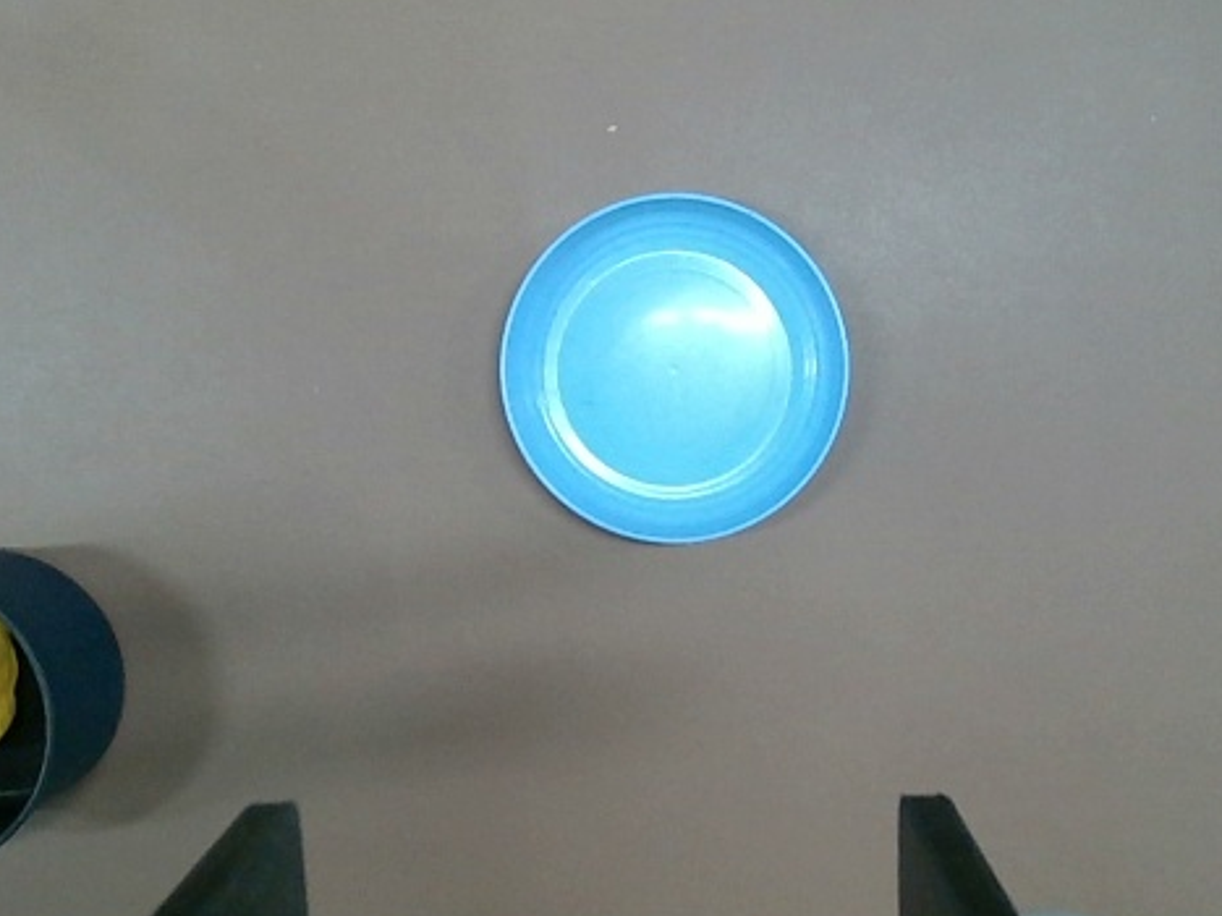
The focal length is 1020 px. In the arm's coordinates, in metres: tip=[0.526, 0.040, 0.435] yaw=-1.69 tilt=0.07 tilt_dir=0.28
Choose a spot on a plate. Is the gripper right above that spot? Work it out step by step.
Plate: at (676, 338)
Where the gripper would land: (662, 508)
Offset right in the image ~ 0.010 m
Offset up in the image ~ 0.099 m
Image right, in the arm's axes = (cos(yaw), sin(yaw)) = (cos(-1.69), sin(-1.69)) = (-0.119, -0.993)
Image up, in the arm's axes = (-sin(yaw), cos(yaw)) = (0.993, -0.119)
Move = offset right * image right + offset up * image up = 0.010 * (-0.119, -0.993) + 0.099 * (0.993, -0.119) = (0.097, -0.022) m
Goal = tip + move = (0.526, 0.040) + (0.097, -0.022) = (0.623, 0.018) m
Length of the move = sqrt(0.097**2 + (-0.022)**2) = 0.099 m
Lined up (within 0.02 m)? 0.099 >= 0.02, so no
